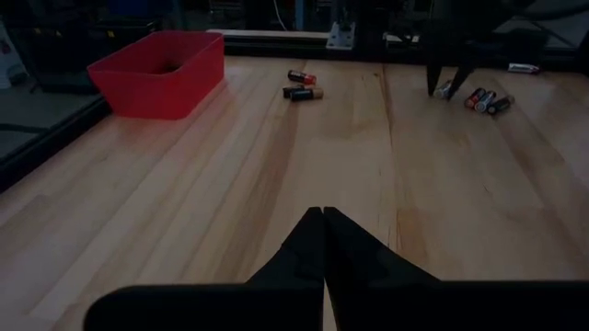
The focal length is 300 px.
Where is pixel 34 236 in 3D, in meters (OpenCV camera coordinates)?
(-0.226, 0.059, 0.254)

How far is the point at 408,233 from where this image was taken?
25.1 cm

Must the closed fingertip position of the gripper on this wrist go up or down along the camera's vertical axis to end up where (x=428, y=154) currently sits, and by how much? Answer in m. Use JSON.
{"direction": "up", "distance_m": 0.034}

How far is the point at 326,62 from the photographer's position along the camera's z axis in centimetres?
56.4

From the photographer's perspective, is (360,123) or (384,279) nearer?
(384,279)

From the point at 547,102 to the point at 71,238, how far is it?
605 millimetres

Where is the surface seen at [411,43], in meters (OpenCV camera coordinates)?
(0.218, -0.236, 0.560)

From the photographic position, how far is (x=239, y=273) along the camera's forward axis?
8.85 inches

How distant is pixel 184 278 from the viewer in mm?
222

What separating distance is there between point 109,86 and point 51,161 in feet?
0.372

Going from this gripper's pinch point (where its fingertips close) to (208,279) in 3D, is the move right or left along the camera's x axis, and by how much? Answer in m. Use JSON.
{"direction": "left", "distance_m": 0.076}

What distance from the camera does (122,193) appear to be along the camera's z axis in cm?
29.5

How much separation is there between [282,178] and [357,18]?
14.81 inches

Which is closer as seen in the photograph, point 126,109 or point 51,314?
point 51,314

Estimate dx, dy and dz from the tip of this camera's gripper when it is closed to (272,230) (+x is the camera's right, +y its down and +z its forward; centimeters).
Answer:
(-3.1, 3.4, 14.6)

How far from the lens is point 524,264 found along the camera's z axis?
0.227 meters

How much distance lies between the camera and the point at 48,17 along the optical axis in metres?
2.336

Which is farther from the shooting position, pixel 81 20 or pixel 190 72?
pixel 81 20

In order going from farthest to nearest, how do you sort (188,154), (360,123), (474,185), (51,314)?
(360,123)
(188,154)
(474,185)
(51,314)

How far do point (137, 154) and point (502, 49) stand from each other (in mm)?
445

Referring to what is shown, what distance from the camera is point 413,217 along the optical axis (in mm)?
264

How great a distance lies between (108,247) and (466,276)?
0.283 meters

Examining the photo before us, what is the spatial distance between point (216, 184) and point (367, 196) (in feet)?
0.493

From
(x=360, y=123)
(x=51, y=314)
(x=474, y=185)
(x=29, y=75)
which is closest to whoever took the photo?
(x=51, y=314)

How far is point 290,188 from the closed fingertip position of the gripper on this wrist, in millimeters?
187

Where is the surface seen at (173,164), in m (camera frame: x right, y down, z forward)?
(-0.136, -0.005, 0.329)

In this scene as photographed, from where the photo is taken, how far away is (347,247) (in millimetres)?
73
